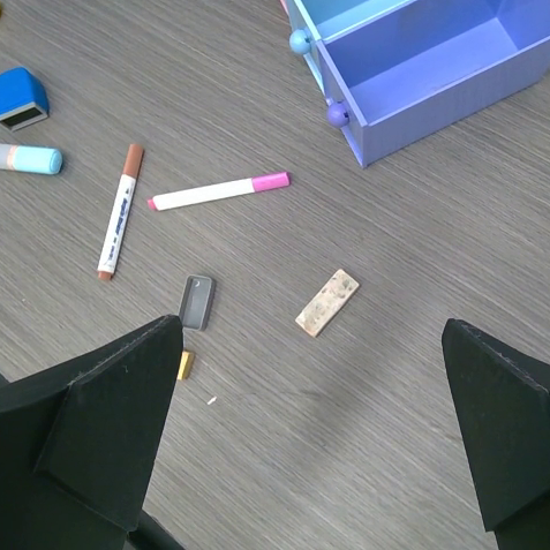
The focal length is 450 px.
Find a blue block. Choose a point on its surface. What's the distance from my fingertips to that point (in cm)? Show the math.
Where the fingertips would meet: at (310, 327), depth ≈ 14.9 cm
Blue block: at (19, 99), depth ≈ 41.0 cm
Forward = object depth - fingertip depth = 41.0 - 14.9 = 26.1 cm
Right of the fingertips ≈ -27.2 cm
Down from the fingertips ≈ -17.7 cm
Distance = √(forward² + right² + down²) = √(26.1² + (-27.2)² + (-17.7)²) = 41.6 cm
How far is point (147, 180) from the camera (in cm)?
40.1
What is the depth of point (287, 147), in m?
0.391
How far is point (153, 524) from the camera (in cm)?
34.2
